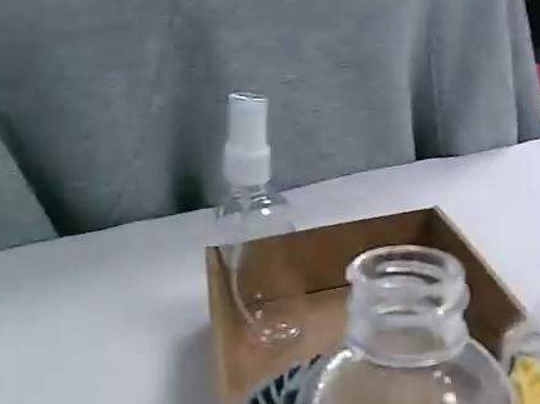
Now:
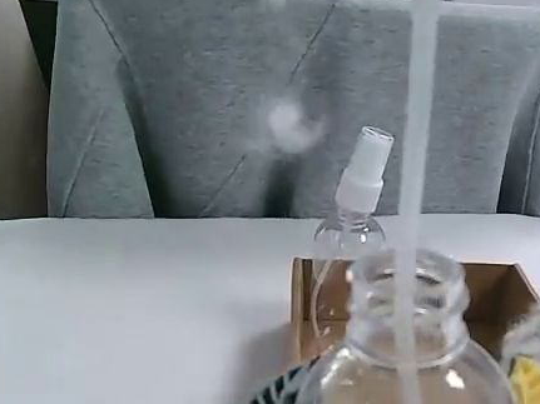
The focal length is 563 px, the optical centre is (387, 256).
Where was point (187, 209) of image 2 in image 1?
[91, 222]
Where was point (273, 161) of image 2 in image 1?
[170, 154]
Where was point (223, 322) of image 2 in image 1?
[145, 331]
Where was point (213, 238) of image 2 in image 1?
[122, 247]
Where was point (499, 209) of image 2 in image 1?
[417, 156]
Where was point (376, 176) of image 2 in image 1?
[260, 143]
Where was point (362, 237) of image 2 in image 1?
[264, 210]
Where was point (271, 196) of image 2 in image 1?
[179, 190]
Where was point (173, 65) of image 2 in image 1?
[29, 72]
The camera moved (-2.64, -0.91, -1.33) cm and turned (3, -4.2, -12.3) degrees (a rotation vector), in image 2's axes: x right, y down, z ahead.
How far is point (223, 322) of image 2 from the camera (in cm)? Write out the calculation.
Same point in image 1: (145, 331)
Lens distortion: small
With the camera's turn undone = (145, 331) rotated by (-3, 4.2, 12.3) degrees = (178, 310)
Parallax in x = 178 − 223 = -45 px
Pixels from centre = 178 − 387 = -209 px
Depth = (focal length × move right − pixels from centre × move ahead) ÷ parallax = (563 × (-2.64) − (-209) × (-1.33)) ÷ (-45) = (-1486.32 − 277.97) ÷ (-45) = -1764.29 ÷ (-45) = 39.2 cm
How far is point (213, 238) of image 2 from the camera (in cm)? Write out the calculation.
Same point in image 1: (122, 247)
Lens distortion: small
With the camera's turn undone = (122, 247) rotated by (-3, 4.2, 12.3) degrees = (176, 226)
Parallax in x = 176 − 213 = -37 px
Pixels from centre = 176 − 387 = -211 px
Depth = (focal length × move right − pixels from centre × move ahead) ÷ parallax = (563 × (-2.64) − (-211) × (-1.33)) ÷ (-37) = (-1486.32 − 280.63) ÷ (-37) = -1766.95 ÷ (-37) = 47.8 cm
